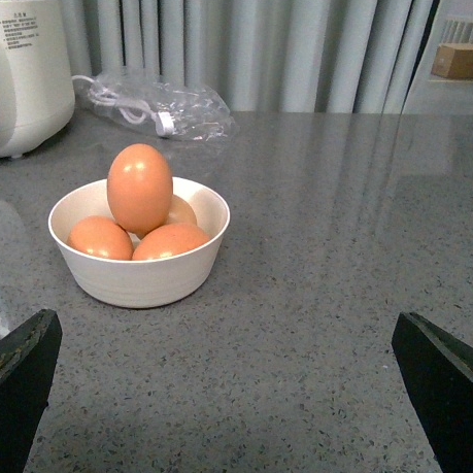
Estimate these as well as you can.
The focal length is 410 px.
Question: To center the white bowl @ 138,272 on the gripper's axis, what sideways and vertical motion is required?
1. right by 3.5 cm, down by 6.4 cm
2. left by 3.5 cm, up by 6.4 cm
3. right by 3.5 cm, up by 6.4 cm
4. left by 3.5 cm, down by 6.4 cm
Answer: 4.

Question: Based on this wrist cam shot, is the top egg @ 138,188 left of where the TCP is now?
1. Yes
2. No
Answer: 1.

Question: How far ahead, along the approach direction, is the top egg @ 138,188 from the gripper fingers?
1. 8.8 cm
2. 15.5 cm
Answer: 2.

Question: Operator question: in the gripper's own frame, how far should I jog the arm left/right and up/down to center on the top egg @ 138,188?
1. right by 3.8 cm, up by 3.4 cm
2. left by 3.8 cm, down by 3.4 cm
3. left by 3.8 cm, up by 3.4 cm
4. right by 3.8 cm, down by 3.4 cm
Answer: 2.

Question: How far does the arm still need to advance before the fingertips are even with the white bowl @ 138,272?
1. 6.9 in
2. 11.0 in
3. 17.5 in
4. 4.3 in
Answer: 4.

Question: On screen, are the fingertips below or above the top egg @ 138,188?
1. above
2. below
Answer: 2.

